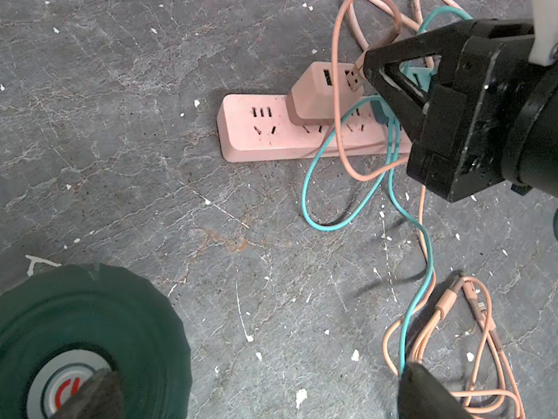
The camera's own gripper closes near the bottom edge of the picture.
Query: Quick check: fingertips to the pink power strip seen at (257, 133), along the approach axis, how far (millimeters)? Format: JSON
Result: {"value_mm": 204}
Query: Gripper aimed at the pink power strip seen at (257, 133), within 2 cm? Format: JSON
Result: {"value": true}
